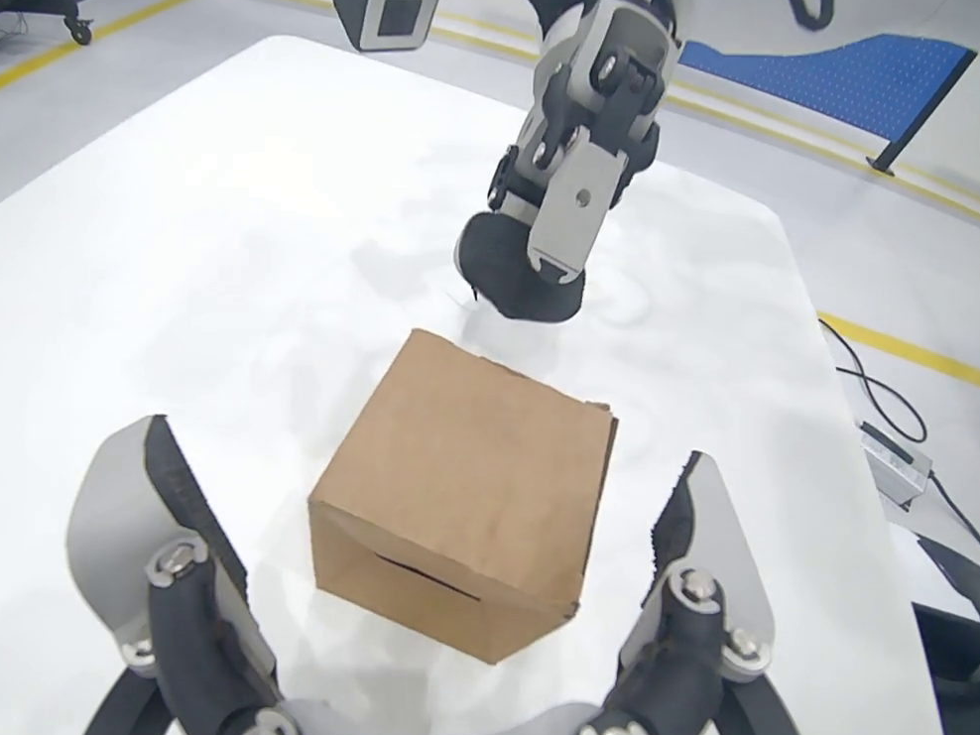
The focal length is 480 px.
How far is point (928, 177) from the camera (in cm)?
231.3
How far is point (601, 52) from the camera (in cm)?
16.4
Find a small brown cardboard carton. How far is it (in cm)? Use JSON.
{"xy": [451, 516], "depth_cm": 13.6}
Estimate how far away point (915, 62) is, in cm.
200.4
